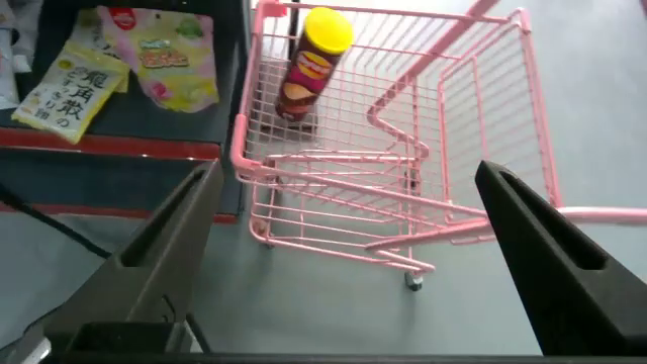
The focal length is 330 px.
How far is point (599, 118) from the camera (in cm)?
160.3
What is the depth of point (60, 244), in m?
1.025
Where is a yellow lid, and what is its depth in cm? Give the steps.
Location: (327, 28)
Edges: (305, 18), (350, 41)
Size in pixels = sqrt((350 - 305)^2 + (41 - 18)^2) = 51 px
True size ≈ 6.6 cm
Depth = focal length * true size / size in pixels = 330 * 6.6 / 51 = 42.7 cm
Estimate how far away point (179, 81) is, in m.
0.610
